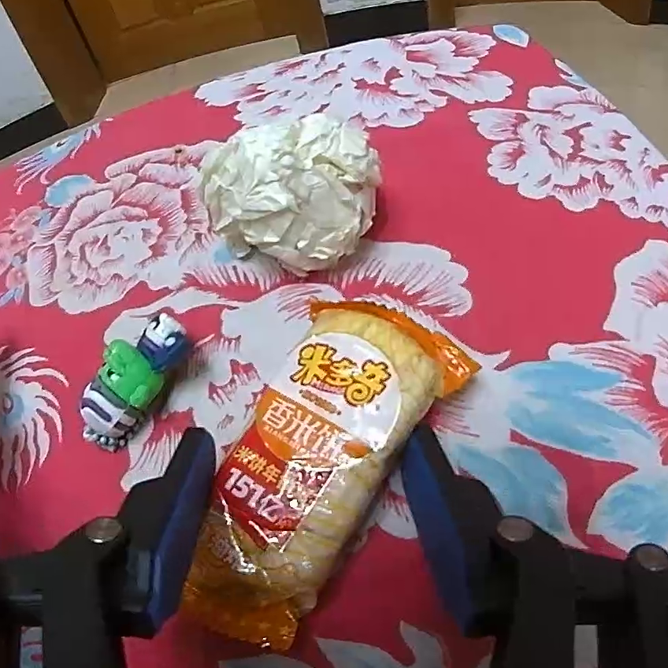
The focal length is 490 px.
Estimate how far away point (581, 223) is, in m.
0.16
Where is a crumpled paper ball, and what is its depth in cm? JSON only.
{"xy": [293, 191], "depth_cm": 14.3}
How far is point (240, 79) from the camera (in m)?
0.28
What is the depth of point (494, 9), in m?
1.47
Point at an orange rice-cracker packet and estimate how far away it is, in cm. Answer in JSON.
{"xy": [329, 463], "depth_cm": 10.9}
